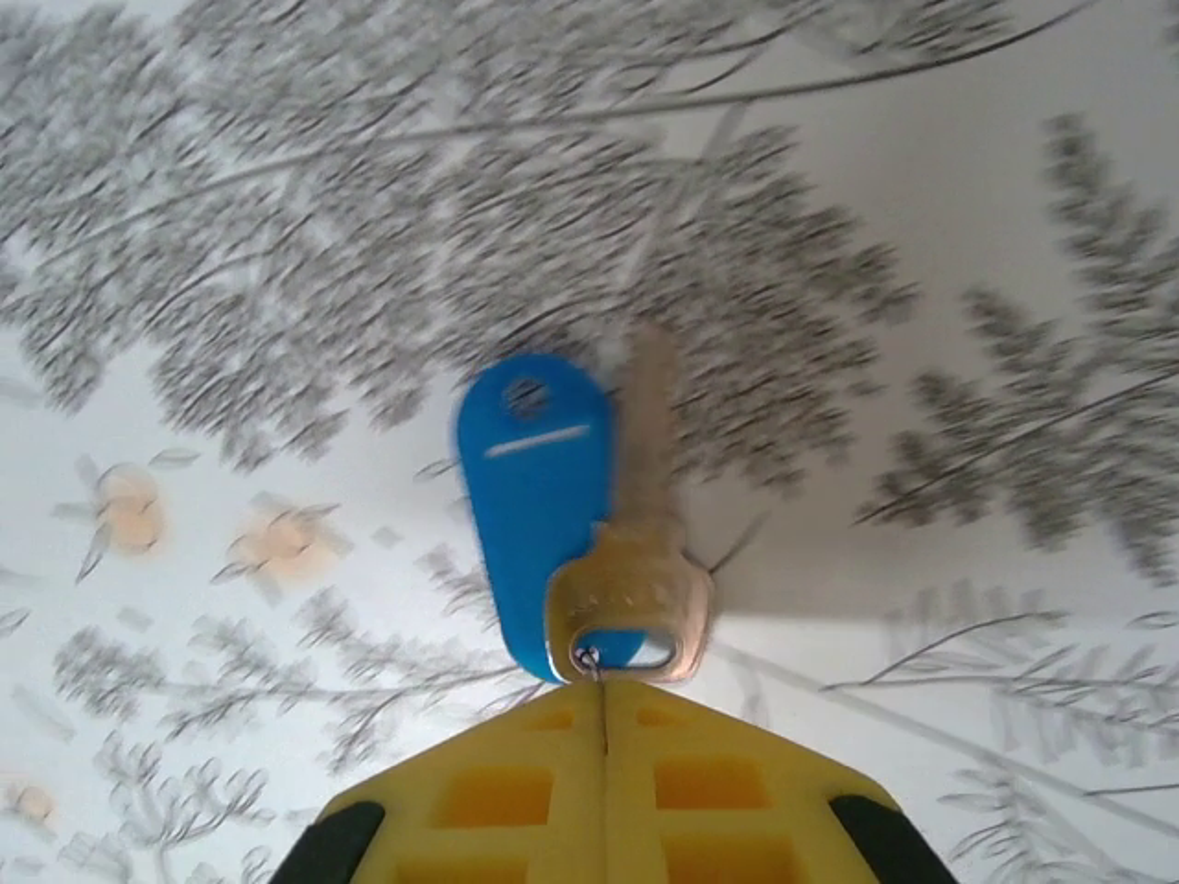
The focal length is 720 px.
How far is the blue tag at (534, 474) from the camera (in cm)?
10.9
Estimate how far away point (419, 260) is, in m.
0.10
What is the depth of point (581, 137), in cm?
9.5
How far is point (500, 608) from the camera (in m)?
0.11
